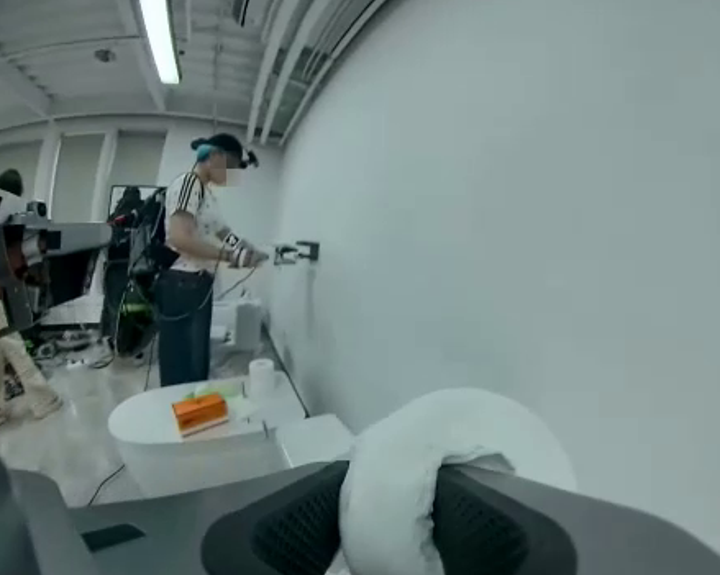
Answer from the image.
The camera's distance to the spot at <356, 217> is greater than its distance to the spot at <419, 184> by 329 millimeters.
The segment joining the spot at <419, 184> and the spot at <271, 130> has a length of 3145 millimeters.
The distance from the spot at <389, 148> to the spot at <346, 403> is 980 millimeters.
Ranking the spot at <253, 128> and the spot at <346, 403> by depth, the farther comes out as the spot at <253, 128>.
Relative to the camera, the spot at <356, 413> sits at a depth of 857 millimeters.
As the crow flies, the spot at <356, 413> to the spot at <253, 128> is 3263 millimeters.
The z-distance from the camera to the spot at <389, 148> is 855 millimeters.
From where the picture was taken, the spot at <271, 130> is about 2979 millimeters away.
